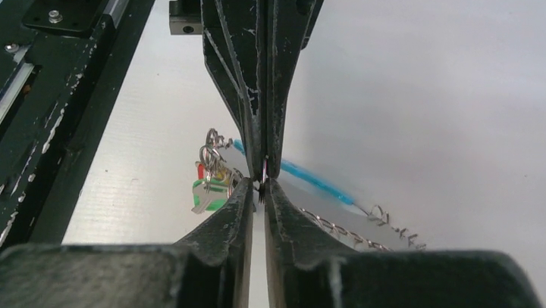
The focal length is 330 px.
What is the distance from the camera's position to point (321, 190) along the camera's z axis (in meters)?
0.29

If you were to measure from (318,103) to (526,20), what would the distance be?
36.1 centimetres

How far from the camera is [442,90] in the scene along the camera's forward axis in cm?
37.5

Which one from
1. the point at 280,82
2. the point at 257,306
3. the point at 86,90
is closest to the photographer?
the point at 280,82

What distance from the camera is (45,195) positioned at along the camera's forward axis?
0.872 ft

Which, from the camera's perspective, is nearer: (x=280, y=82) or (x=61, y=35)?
(x=280, y=82)

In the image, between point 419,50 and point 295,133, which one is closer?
point 295,133

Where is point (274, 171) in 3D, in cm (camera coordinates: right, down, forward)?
(0.1, 0.8, 15.5)

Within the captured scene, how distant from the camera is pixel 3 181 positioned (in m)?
0.26

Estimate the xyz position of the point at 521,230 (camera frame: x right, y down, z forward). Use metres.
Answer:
(0.225, 0.069, 0.302)

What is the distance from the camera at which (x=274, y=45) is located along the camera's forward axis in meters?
0.13

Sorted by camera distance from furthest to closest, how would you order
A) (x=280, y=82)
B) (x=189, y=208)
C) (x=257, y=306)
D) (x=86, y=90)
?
(x=86, y=90)
(x=189, y=208)
(x=257, y=306)
(x=280, y=82)

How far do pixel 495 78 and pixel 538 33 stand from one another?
0.443ft

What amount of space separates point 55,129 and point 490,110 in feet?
1.47

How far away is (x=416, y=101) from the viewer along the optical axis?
0.36 meters

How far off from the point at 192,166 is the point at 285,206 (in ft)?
0.64

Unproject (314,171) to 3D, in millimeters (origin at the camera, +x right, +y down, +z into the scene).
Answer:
(38, 16, 301)

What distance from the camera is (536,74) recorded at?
41.0 centimetres

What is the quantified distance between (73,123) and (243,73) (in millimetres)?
237

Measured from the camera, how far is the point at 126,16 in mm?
378

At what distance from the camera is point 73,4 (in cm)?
35.1

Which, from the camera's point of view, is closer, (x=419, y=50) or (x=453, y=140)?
(x=453, y=140)
